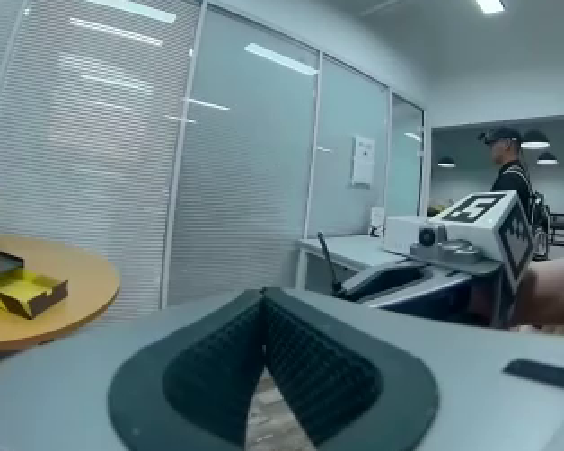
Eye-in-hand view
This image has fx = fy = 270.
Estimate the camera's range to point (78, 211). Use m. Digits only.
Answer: 1.3
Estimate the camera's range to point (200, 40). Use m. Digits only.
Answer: 1.4
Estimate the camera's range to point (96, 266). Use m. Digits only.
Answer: 1.0
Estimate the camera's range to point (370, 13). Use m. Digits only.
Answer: 2.1
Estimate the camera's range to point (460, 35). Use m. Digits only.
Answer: 2.8
